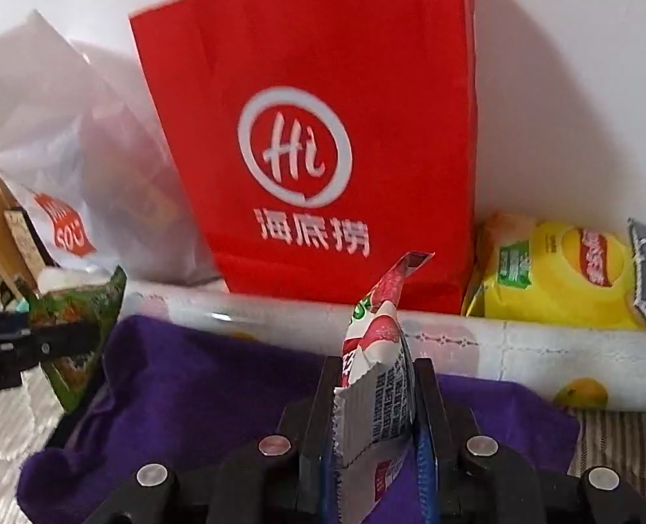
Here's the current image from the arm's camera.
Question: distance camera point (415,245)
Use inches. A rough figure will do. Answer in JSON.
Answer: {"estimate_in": 10}

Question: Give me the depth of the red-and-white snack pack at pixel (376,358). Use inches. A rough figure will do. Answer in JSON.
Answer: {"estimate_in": 3}

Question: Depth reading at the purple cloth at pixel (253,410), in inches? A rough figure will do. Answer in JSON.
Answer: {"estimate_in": 11}

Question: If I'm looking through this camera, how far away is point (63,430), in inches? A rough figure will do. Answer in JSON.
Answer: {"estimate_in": 10}

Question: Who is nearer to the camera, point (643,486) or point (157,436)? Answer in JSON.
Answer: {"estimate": "point (643,486)"}

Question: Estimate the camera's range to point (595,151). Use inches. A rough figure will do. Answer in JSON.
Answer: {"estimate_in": 11}

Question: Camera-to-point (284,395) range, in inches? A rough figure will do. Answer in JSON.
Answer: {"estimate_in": 11}

